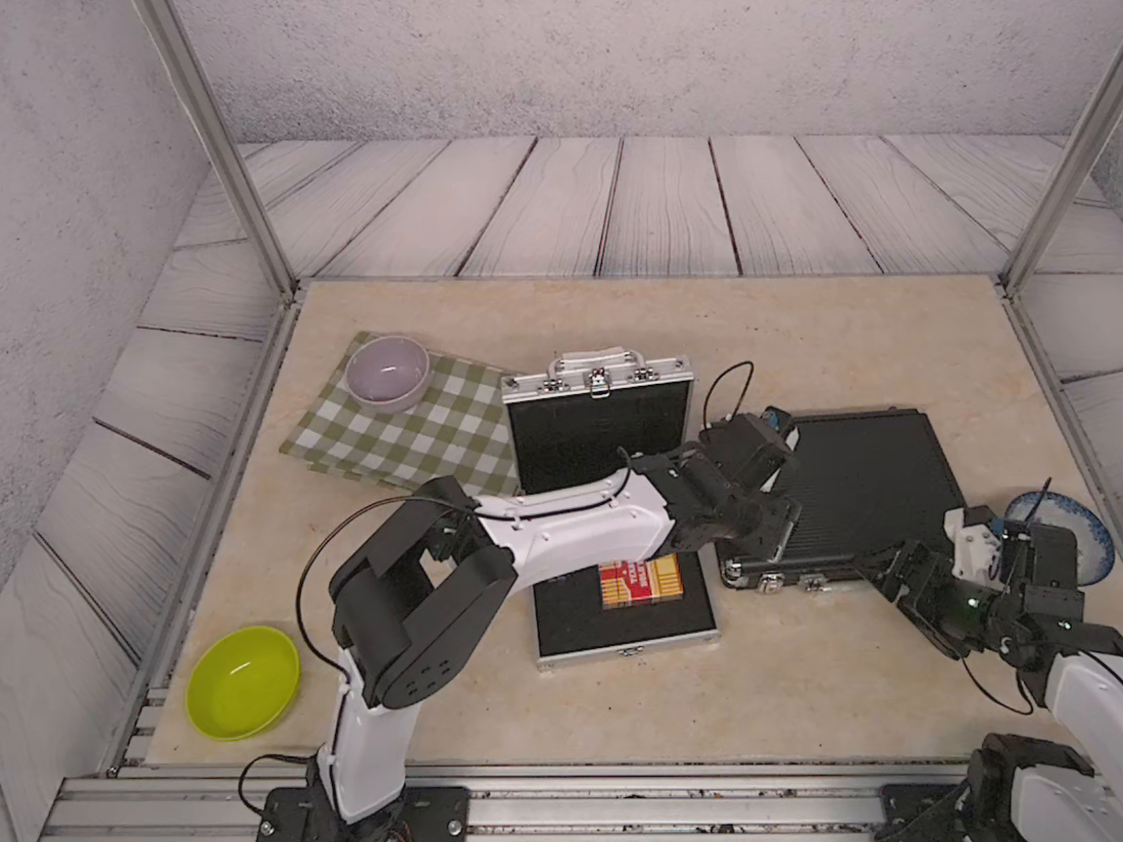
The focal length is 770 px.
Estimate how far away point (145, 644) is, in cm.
91.0
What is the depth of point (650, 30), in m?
0.962
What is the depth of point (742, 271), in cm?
126.4
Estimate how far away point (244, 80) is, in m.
1.004
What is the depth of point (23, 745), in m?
0.720
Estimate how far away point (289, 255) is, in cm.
123.3
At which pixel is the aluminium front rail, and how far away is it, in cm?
(532, 828), 75.8 cm
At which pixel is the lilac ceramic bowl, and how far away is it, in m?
(385, 375), 1.081 m
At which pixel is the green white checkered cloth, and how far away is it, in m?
(462, 428), 1.052 m
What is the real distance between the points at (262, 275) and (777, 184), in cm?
80.9
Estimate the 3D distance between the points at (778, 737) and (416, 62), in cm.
89.9
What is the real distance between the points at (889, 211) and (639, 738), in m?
0.820
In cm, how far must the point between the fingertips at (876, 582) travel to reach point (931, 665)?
10.1
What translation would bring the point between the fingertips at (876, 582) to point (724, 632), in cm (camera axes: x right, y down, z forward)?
-17.1, 5.6, -0.1
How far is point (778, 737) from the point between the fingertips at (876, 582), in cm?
19.9
